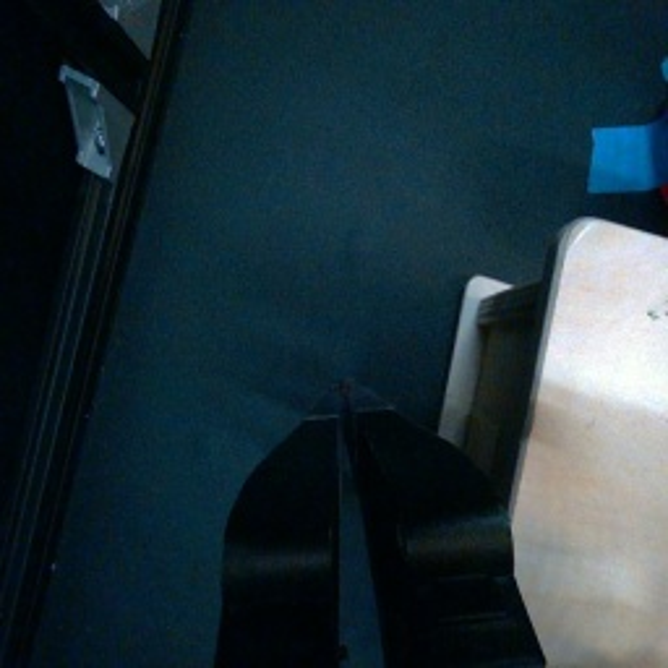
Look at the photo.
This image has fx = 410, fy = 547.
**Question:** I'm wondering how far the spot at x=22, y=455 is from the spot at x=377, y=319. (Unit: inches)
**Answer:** Looks like 7.7 in.

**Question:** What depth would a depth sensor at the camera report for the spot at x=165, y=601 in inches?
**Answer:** It's 9.2 in away.

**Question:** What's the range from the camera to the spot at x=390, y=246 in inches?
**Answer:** I'd say 8.7 in.

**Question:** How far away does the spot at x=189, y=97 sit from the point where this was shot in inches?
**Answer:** Its depth is about 9.1 in.

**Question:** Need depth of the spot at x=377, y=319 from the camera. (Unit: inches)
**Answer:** 8.8 in or so.

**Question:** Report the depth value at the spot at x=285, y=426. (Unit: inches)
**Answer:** Roughly 9.0 in from the viewpoint.

